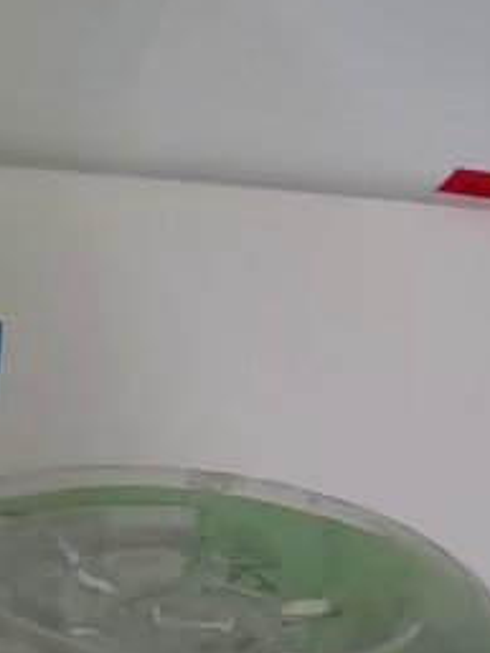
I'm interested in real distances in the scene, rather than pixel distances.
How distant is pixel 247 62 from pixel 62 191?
0.10m

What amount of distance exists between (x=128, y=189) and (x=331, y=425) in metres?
0.14

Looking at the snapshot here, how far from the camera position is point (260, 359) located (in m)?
0.44

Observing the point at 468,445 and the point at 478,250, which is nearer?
the point at 468,445

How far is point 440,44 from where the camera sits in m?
0.44

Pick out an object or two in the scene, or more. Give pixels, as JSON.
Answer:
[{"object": "PET bottle", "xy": [189, 621]}]

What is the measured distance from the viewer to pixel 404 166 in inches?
19.78

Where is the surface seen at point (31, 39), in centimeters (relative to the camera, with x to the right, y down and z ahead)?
(-8.6, -11.5, 40.8)

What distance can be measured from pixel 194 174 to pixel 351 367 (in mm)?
122

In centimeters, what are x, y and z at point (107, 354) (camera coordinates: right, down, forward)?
(-5.8, 1.2, 42.1)

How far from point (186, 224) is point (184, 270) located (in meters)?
0.03

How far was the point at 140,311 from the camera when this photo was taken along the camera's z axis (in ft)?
1.44

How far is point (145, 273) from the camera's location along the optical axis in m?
0.45

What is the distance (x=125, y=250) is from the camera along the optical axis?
452 millimetres

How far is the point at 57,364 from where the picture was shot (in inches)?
16.21

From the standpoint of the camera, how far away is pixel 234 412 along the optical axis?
1.386 feet
